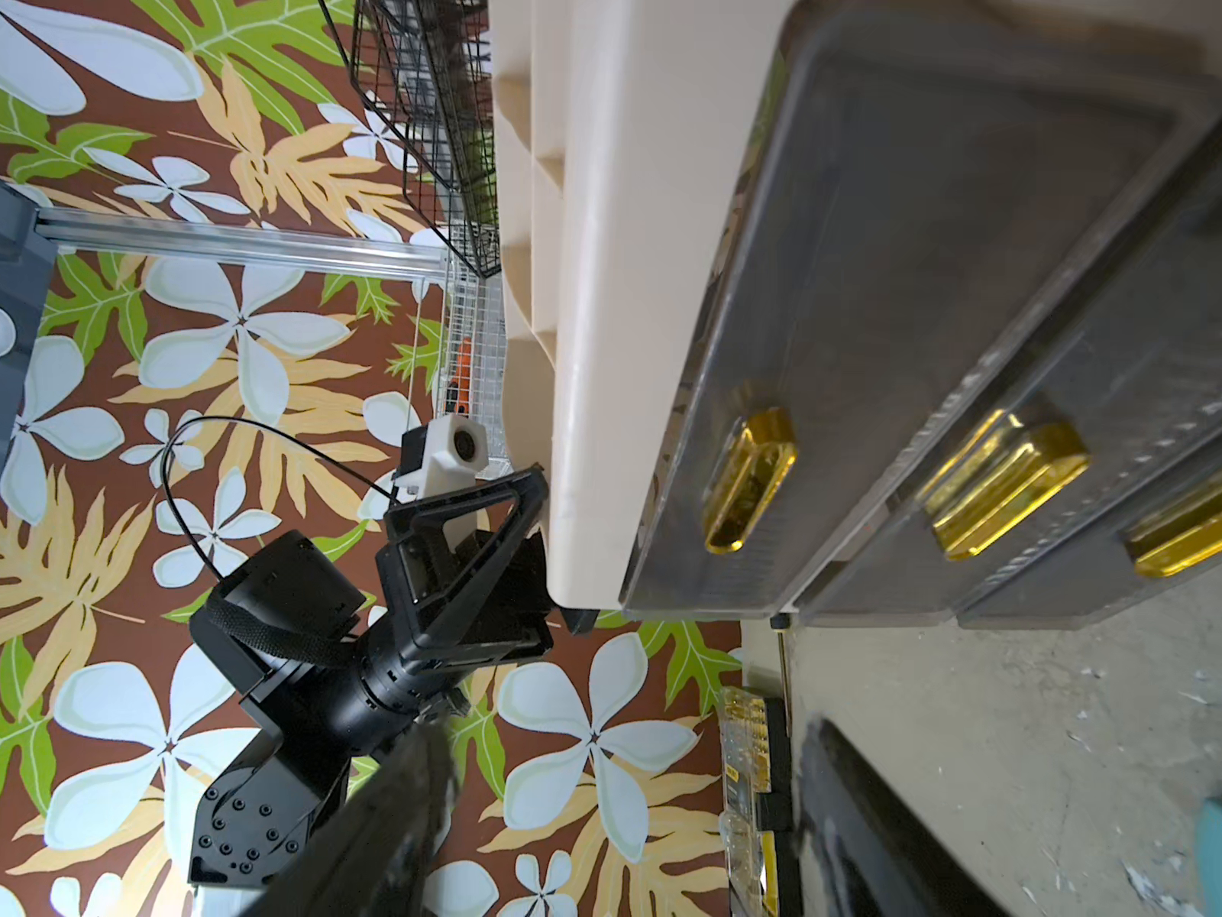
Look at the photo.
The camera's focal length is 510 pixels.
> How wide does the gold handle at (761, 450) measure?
About 0.015 metres.
